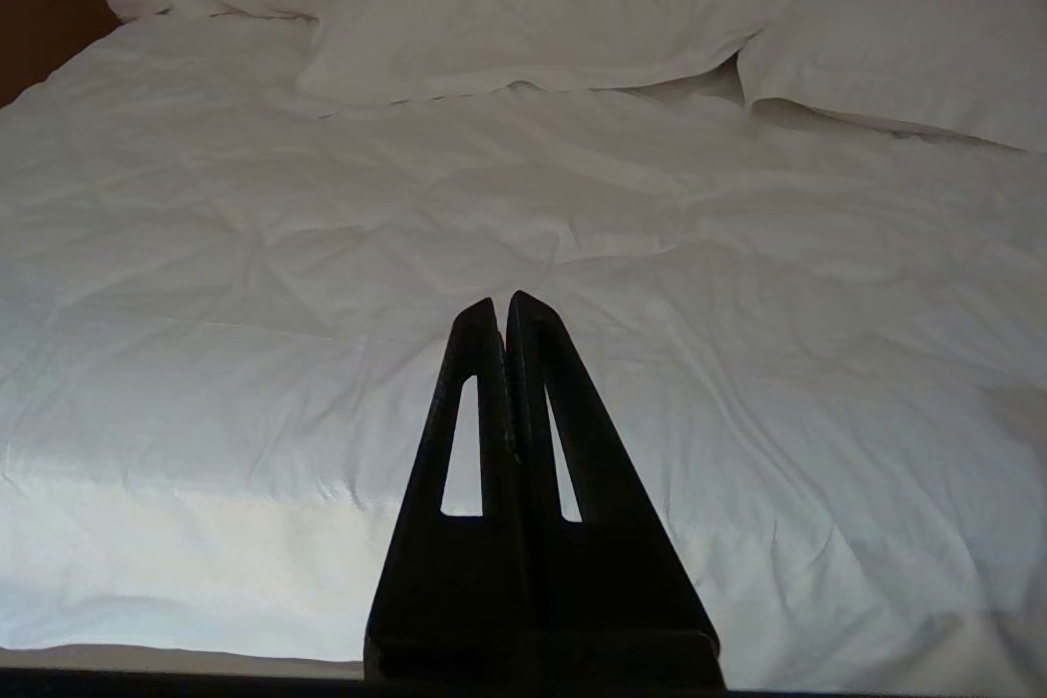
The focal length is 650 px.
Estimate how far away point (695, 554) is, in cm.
47.5
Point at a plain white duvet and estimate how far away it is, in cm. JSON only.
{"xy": [131, 310], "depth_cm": 60.7}
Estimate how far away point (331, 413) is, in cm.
51.9
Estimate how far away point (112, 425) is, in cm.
52.8
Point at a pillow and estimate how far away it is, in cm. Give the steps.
Location: (419, 37)
Opposite edges: (315, 40), (746, 40)
Apparent size = 746 - 315 = 431 px
Actual size ≈ 60.0 cm
Depth = focal length * actual size / apparent size = 650 * 60.0 / 431 = 90.5 cm
